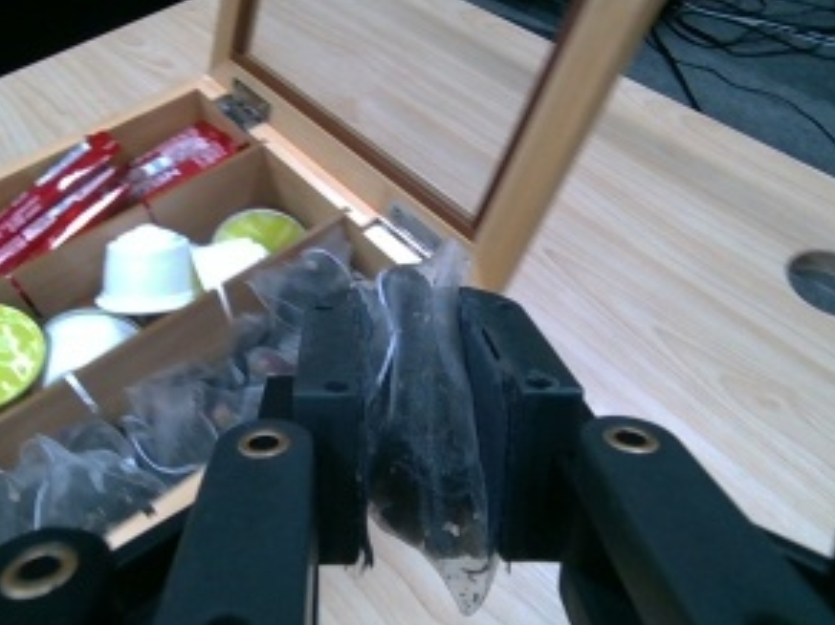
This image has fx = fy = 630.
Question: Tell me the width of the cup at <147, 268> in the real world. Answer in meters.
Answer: 0.039m

